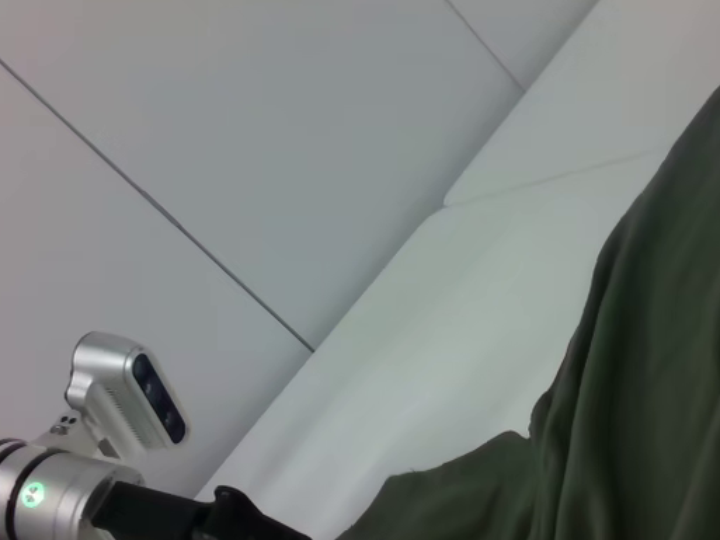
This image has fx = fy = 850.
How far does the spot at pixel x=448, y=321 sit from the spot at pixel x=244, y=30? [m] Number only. 0.391
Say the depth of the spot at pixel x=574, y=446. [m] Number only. 0.401
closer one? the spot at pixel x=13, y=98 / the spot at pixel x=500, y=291 spot at pixel x=500, y=291
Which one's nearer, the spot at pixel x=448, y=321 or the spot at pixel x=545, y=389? spot at pixel x=545, y=389
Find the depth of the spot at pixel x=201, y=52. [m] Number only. 0.845
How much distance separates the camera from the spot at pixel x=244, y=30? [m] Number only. 0.862
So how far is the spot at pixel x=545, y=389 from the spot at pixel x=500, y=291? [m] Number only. 0.155
